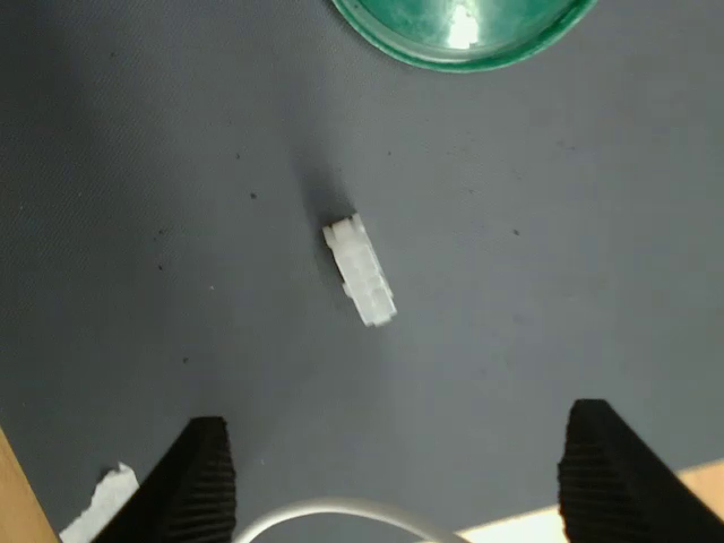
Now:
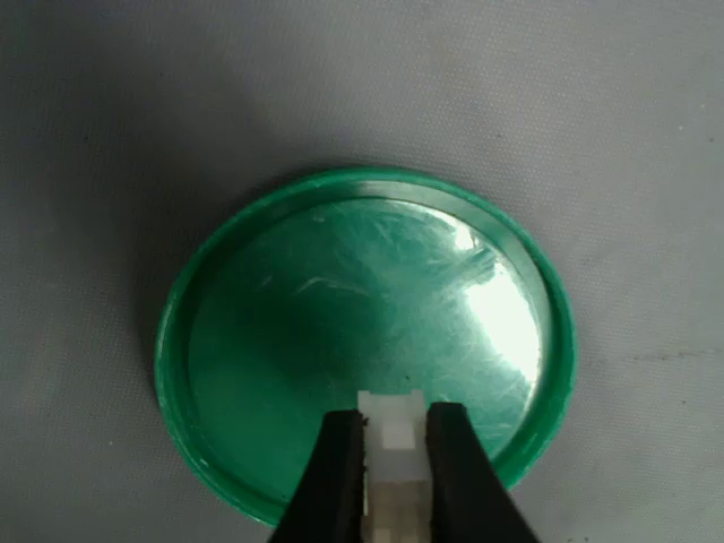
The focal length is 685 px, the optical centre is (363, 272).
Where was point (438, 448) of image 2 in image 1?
on the gripper
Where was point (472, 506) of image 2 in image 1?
on the gripper
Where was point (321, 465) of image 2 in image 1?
on the gripper
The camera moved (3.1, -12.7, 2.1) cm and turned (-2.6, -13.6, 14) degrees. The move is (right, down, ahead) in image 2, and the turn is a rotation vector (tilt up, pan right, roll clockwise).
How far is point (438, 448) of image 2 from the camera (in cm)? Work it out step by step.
In image 1: it moves with the camera, so can't triangulate
Depth by eye ≈ 10.6 cm
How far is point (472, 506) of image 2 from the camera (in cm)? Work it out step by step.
In image 1: it moves with the camera, so can't triangulate
Depth by eye ≈ 8.9 cm
